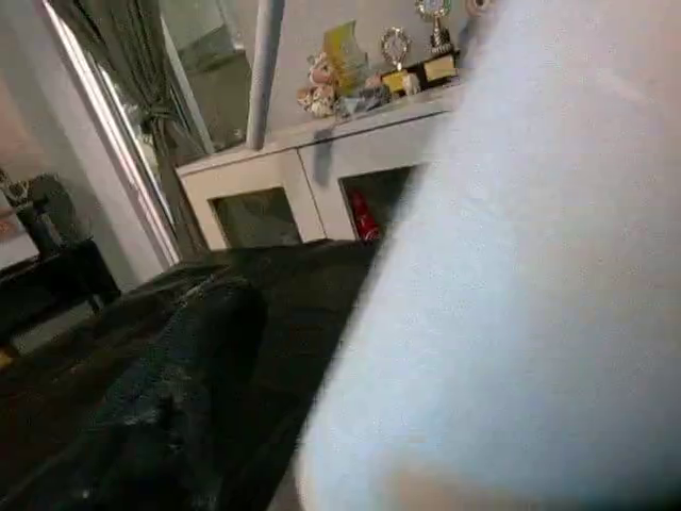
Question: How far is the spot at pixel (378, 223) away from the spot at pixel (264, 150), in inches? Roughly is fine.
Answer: 9 in

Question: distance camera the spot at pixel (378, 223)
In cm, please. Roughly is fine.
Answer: 66 cm

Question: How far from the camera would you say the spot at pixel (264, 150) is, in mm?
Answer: 687 mm

